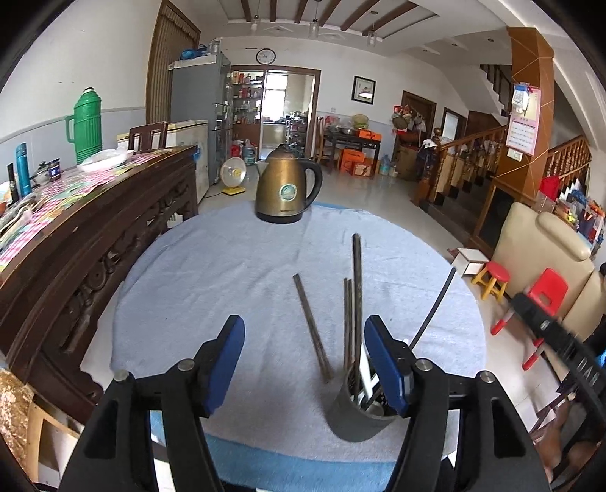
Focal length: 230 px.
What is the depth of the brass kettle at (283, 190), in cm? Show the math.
True size ≈ 21.9 cm
Edges: (266, 221), (302, 159)
Size in the image = √((302 − 266)² + (221 − 159)²) = 72 px
Depth = focal length × true size ÷ size in the image = 230 × 21.9 ÷ 72 = 70.0 cm
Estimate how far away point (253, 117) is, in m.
3.835
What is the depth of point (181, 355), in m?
0.305
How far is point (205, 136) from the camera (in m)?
2.104
